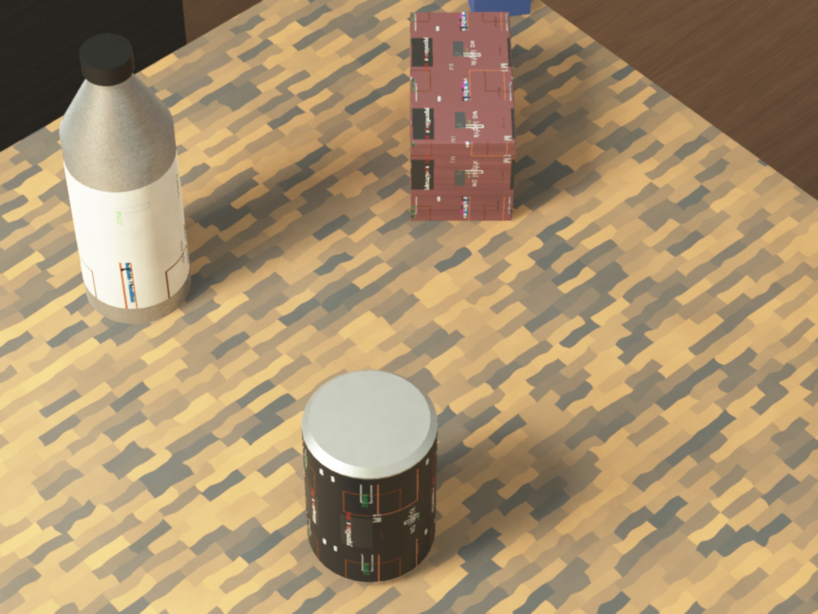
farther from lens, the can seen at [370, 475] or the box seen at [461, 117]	the box
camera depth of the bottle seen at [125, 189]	1.3 m
